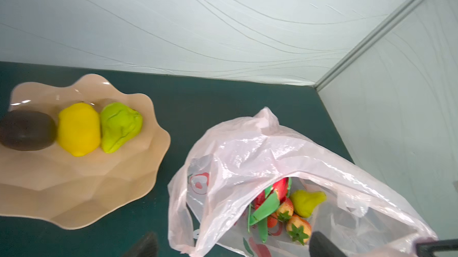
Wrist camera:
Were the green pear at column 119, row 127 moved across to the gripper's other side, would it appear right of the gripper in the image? yes
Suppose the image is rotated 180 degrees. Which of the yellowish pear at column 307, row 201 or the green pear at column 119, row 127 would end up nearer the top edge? the yellowish pear
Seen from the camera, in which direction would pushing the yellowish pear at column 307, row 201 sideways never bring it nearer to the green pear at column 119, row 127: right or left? right
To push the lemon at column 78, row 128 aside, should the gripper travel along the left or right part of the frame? left
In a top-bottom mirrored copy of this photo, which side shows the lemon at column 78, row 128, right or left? left
